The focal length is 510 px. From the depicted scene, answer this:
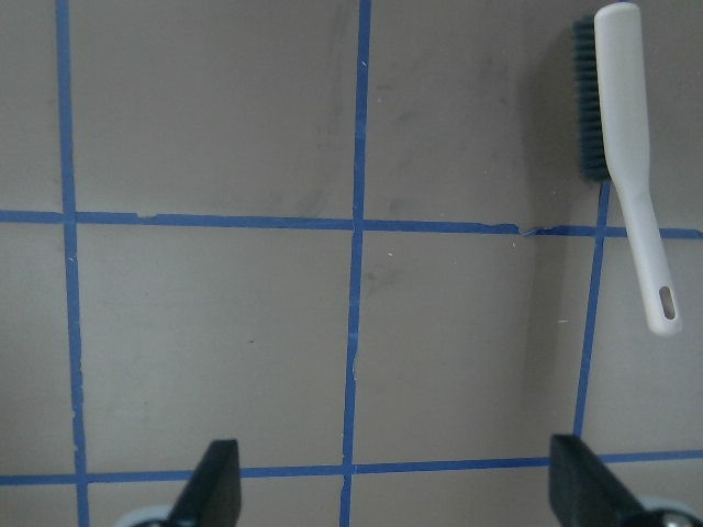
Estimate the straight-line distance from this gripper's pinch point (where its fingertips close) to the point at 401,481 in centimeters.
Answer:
38.5

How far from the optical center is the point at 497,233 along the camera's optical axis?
47.8 centimetres

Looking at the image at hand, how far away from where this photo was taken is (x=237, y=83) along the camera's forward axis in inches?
16.78

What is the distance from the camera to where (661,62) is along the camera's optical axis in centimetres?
47.1

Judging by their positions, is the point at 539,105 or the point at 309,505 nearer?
the point at 539,105

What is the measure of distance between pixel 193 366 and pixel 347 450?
0.168 meters

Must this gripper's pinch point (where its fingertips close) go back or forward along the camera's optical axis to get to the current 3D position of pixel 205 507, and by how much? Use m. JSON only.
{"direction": "back", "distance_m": 0.048}

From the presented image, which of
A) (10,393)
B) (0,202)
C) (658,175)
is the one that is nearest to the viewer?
(0,202)

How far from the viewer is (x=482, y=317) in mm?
490

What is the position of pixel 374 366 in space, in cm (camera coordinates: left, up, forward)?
(-1.5, -10.1, 48.4)

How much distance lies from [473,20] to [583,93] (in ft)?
0.403

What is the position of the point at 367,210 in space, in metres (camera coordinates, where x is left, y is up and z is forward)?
(-0.008, 0.045, 0.459)

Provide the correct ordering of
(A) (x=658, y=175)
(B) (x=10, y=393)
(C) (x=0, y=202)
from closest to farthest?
(C) (x=0, y=202)
(B) (x=10, y=393)
(A) (x=658, y=175)

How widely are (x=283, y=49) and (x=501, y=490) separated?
47.5cm

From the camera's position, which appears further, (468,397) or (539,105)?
(468,397)

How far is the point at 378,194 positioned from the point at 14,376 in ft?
1.173

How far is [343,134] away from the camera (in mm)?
445

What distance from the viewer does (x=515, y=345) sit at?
1.638 feet

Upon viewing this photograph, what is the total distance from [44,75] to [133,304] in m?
0.200

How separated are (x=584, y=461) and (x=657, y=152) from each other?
1.488ft

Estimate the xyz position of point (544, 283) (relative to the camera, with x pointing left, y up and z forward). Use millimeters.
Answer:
(-180, -23, 493)

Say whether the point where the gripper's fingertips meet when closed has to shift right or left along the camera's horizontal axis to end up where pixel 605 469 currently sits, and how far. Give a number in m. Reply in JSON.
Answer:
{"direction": "right", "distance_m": 0.050}

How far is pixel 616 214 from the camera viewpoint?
49.1cm

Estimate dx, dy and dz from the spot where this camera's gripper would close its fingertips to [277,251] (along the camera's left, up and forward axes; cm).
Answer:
(8.3, 6.7, 29.4)

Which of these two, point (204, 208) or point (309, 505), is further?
point (309, 505)

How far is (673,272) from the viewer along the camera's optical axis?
50.9cm

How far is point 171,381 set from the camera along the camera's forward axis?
1.512 ft
